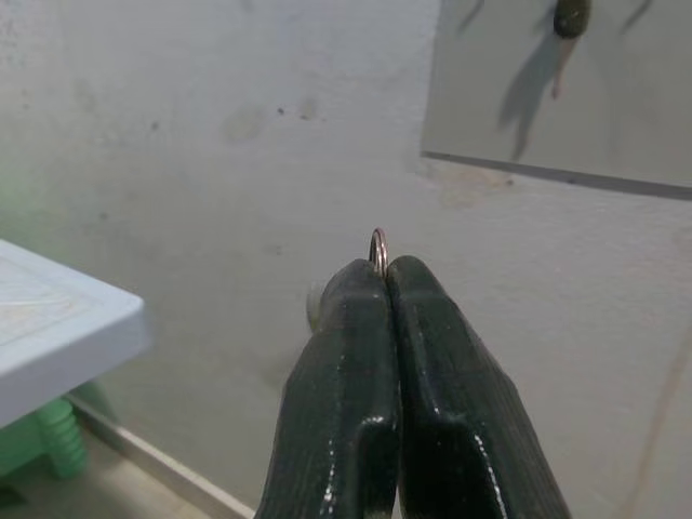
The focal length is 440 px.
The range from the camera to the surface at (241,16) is 0.494 m.
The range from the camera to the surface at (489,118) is 0.386 m.
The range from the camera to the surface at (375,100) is 0.440 m.
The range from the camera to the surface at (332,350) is 0.064 m.
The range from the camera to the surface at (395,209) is 0.465 m.
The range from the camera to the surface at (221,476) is 0.824 m.
